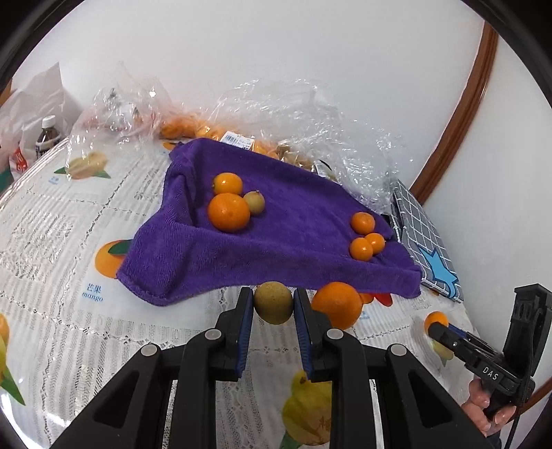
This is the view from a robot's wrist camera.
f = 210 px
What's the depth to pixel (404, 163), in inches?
23.1

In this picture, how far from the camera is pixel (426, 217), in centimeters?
50.5

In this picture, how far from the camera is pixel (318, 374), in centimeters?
6.5

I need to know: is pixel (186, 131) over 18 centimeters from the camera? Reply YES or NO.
YES

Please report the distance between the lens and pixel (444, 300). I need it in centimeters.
31.6

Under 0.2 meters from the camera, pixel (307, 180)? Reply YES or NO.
NO

